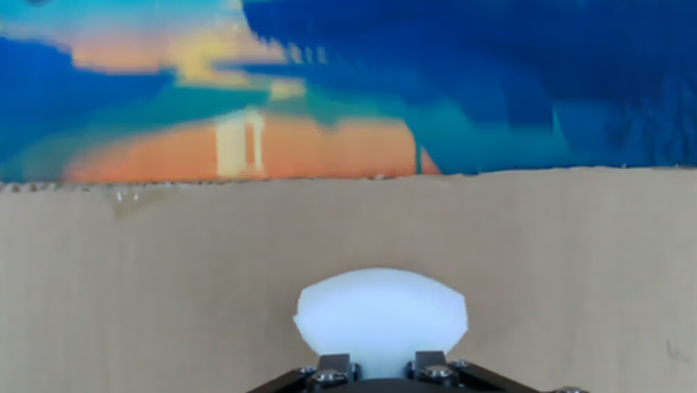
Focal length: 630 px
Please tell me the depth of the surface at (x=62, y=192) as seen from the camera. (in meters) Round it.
Approx. 0.29 metres.
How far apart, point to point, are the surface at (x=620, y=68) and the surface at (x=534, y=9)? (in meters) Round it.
Approx. 0.05 metres.
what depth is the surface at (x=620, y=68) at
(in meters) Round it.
Approx. 0.28 metres.
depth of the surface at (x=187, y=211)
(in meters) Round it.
Approx. 0.29 metres.
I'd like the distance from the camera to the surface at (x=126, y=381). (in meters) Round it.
Approx. 0.29 metres.
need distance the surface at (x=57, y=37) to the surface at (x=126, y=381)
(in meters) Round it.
Approx. 0.15 metres.
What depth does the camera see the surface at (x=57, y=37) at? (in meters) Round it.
Approx. 0.29 metres.
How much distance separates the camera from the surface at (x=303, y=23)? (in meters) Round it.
Approx. 0.28 metres.
